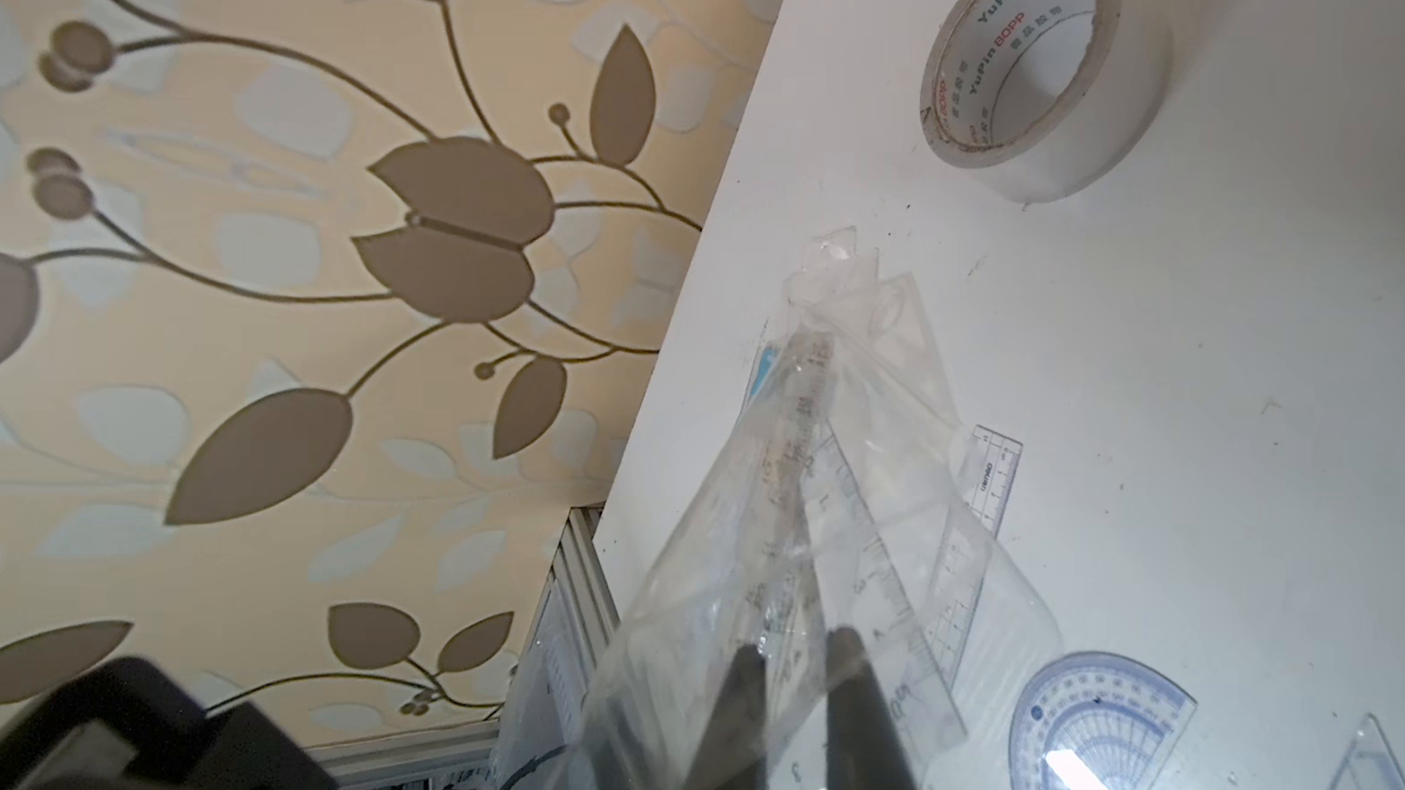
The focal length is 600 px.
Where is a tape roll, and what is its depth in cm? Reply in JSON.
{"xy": [1047, 73], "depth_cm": 30.0}
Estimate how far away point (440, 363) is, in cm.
55.6
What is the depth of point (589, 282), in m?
0.601
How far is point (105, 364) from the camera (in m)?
0.441
